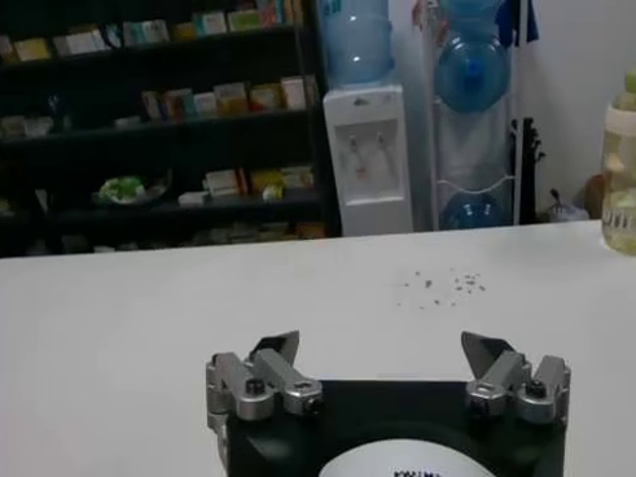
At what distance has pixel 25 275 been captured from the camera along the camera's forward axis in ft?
2.696

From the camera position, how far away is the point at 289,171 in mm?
2000

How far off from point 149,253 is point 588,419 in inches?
28.63

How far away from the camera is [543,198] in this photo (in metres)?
1.906

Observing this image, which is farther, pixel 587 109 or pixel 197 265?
pixel 587 109

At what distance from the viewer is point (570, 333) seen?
43.0 centimetres

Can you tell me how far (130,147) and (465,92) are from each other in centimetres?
162.9

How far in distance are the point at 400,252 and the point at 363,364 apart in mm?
243

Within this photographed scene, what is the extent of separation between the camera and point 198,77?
201.7cm

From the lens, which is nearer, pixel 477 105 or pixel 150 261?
pixel 150 261

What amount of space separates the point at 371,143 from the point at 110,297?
3.819ft

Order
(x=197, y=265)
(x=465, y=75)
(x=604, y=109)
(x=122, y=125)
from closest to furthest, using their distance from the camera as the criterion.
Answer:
(x=197, y=265) → (x=465, y=75) → (x=604, y=109) → (x=122, y=125)

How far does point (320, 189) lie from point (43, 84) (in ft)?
4.704

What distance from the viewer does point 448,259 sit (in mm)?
605

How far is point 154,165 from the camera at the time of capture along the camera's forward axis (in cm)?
222.7

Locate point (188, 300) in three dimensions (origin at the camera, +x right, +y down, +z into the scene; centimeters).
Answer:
(-18.6, 8.9, 64.1)

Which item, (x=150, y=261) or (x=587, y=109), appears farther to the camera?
(x=587, y=109)

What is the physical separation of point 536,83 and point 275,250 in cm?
156.7

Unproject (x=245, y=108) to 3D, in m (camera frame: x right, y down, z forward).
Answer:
(-0.312, -0.569, 1.921)

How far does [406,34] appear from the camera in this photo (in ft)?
5.713

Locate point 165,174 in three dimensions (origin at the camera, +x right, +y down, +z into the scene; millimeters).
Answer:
(-752, -318, 2214)

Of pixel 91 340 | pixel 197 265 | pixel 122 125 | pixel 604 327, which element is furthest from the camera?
pixel 122 125

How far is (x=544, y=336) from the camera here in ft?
1.423
